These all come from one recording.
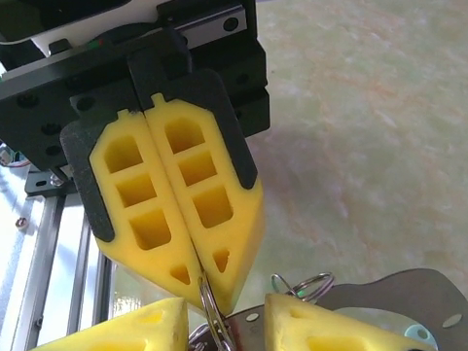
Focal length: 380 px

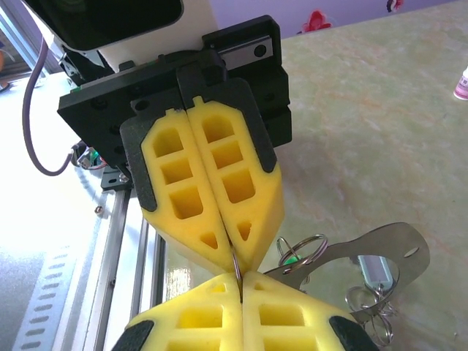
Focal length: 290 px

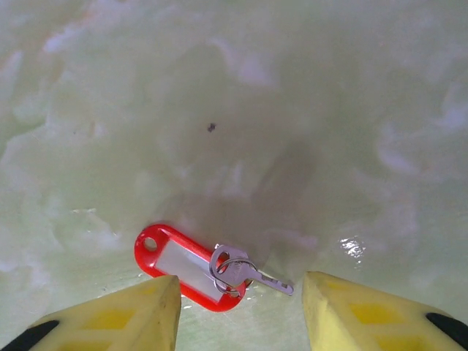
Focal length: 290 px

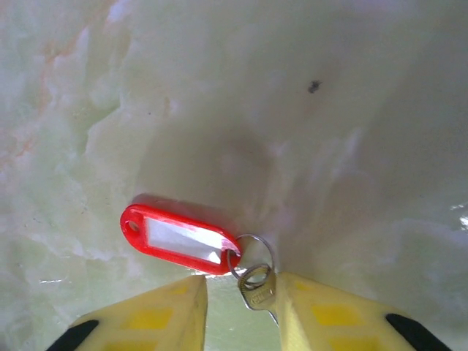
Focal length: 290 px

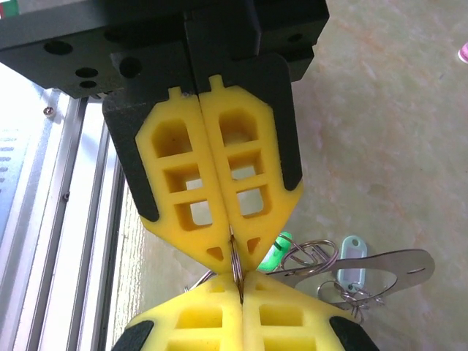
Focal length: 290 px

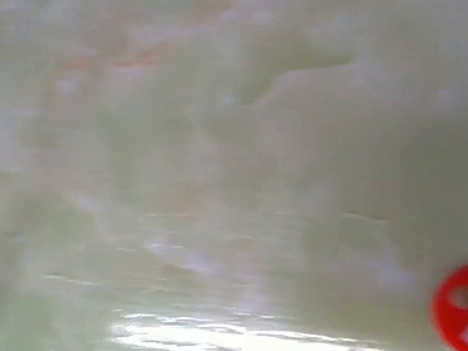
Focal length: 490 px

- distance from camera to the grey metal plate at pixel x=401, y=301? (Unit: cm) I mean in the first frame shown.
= 25.8
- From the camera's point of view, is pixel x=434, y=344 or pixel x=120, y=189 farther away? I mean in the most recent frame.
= pixel x=120, y=189
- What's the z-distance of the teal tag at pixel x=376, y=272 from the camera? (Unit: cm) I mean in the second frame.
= 23.7
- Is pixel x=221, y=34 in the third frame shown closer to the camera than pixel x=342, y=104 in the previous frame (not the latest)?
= yep
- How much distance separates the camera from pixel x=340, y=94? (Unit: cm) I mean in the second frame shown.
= 42.0
